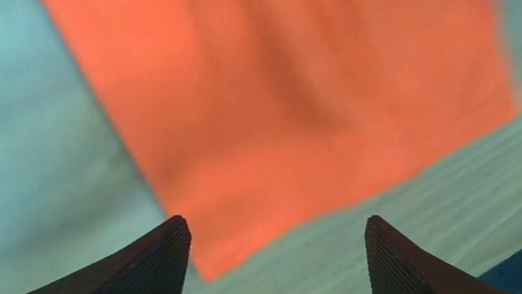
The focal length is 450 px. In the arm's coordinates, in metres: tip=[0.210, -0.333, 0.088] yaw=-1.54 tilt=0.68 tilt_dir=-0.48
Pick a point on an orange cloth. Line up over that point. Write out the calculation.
Orange cloth: pixel (285, 49)
Where the gripper would land: (222, 160)
Error right in the picture: about 0.033 m
Error up in the picture: about 0.051 m
Picture right, in the arm's axes = (cos(yaw), sin(yaw)) = (cos(-1.54), sin(-1.54)) = (0.031, -1.000)
Picture up, in the arm's axes = (-sin(yaw), cos(yaw)) = (1.000, 0.031)
Move = error right * picture right + error up * picture up = 0.033 * (0.031, -1.000) + 0.051 * (1.000, 0.031) = (0.052, -0.031) m
New position = tip + move = (0.210, -0.333) + (0.052, -0.031) = (0.262, -0.364) m
Distance to move = sqrt(0.052^2 + (-0.031)^2) = 0.061 m
Lined up already (within 0.02 m)? 0.061 >= 0.02, so no
